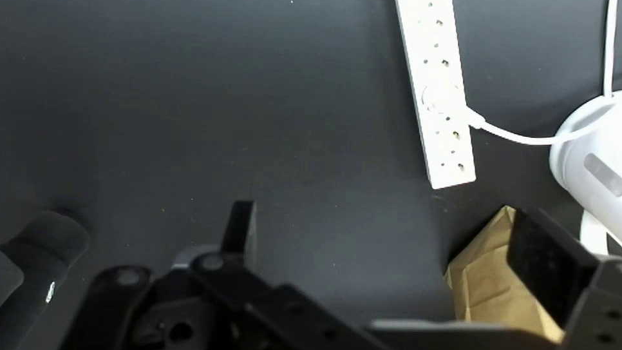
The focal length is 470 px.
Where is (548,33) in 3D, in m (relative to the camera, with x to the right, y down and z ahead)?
(0.252, -0.150, 0.508)

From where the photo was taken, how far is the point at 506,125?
0.56 m

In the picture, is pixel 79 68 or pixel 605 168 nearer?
pixel 605 168

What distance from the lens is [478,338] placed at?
0.313 ft

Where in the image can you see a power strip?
(429,57)

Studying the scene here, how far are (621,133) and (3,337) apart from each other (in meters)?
0.64

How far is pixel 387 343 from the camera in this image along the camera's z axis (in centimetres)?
9.1

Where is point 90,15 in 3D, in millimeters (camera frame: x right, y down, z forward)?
(-243, -175, 511)

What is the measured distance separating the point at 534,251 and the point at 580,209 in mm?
539

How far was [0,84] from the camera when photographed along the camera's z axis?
0.55 metres

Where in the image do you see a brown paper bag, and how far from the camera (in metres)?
(494,269), 0.540 metres

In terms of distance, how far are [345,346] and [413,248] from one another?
0.59m

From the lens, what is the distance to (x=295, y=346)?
82mm

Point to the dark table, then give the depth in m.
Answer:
[268,96], 0.551 m

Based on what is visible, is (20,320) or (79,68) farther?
(79,68)

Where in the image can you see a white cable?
(527, 140)

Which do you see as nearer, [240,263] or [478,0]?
[240,263]

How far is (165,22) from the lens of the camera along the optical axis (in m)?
0.51

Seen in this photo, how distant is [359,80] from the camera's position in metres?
0.54

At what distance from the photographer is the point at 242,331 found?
0.313 ft
